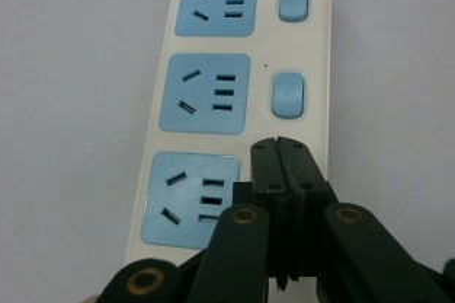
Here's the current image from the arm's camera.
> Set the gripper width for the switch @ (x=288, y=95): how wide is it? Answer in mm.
11 mm
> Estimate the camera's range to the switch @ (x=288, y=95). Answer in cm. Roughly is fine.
12 cm
